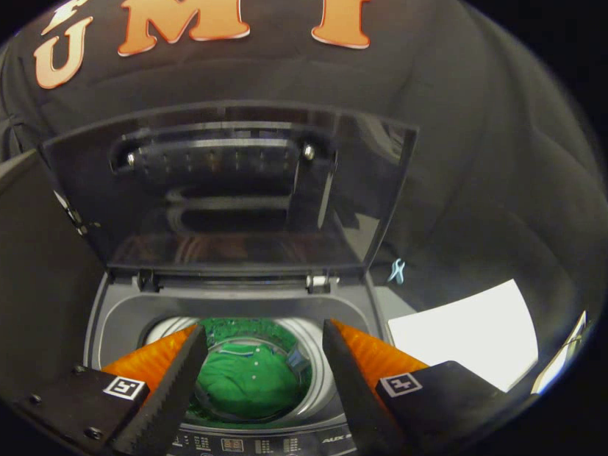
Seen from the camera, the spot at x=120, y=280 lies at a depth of 27.1 centimeters.
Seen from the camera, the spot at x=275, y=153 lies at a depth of 21.1 centimeters.
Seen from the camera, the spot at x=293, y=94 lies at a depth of 59.3 centimeters.
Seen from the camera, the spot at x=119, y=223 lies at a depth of 22.7 centimeters.
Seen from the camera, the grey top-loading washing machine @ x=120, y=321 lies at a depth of 22.6 centimeters.
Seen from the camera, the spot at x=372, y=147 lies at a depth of 22.2 centimeters.
